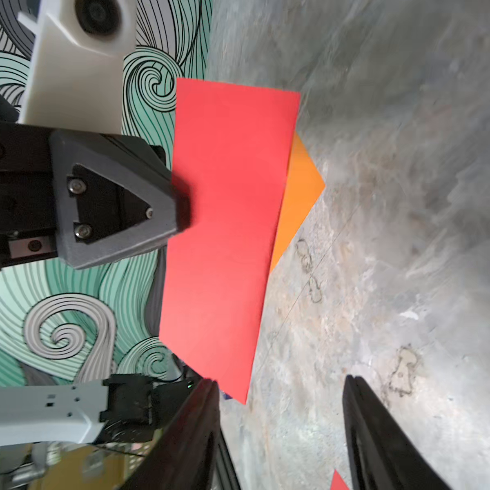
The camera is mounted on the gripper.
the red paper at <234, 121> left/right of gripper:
Left
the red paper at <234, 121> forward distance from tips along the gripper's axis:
4.5 cm
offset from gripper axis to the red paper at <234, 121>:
1.6 cm to the left; 8.0 cm up
